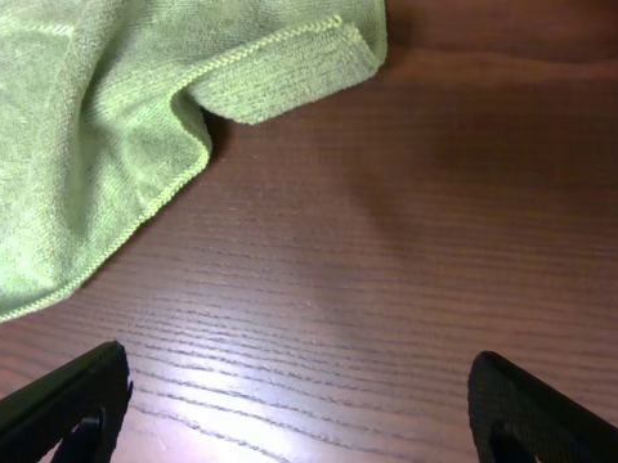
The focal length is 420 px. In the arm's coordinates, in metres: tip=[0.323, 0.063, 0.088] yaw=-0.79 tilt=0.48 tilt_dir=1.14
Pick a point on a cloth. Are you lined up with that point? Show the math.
Cloth: at (53, 89)
Where the gripper would land: (337, 309)
Gap right in the picture: about -0.119 m
Gap up in the picture: about 0.097 m
Picture right, in the arm's axes = (cos(yaw), sin(yaw)) = (cos(-0.79), sin(-0.79)) = (0.704, -0.710)
Picture up, in the arm's axes = (-sin(yaw), cos(yaw)) = (0.710, 0.704)
Move = gap right * picture right + gap up * picture up = -0.119 * (0.704, -0.710) + 0.097 * (0.710, 0.704) = (-0.015, 0.153) m
New position = tip + move = (0.323, 0.063) + (-0.015, 0.153) = (0.308, 0.216) m
Length of the move = sqrt((-0.015)^2 + 0.153^2) = 0.154 m
Lined up (within 0.02 m)? 0.154 >= 0.02, so no
